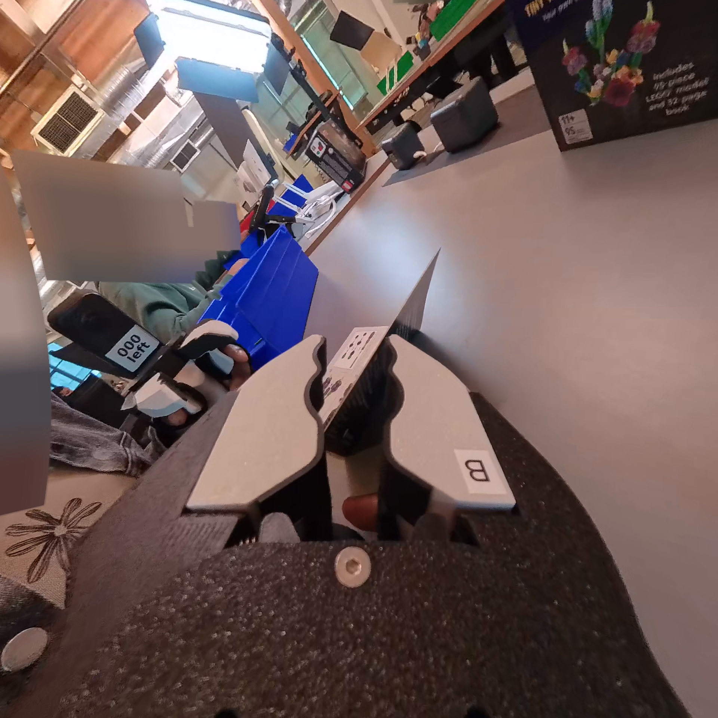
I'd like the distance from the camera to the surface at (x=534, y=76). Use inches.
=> ~9.2 in
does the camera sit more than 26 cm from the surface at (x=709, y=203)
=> No
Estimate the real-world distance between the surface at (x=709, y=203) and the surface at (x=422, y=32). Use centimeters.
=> ~296.2 cm
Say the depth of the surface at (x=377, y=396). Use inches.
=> ~8.3 in
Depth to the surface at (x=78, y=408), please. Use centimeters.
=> ~197.5 cm
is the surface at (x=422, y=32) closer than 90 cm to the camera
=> No
